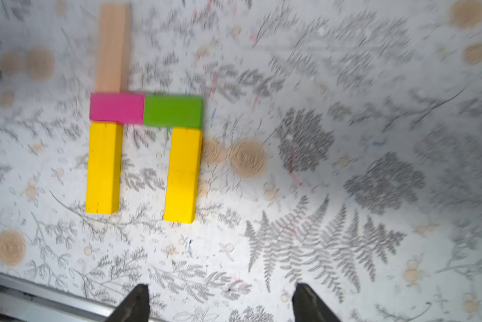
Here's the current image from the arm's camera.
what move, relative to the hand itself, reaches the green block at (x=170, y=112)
0.056 metres left, 0.032 metres up, 0.171 metres forward
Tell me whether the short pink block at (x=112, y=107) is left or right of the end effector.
left
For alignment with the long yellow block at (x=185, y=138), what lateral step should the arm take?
0.039 metres left
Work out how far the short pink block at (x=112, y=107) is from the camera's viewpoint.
0.240 metres
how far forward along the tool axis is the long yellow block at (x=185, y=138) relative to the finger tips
0.157 metres
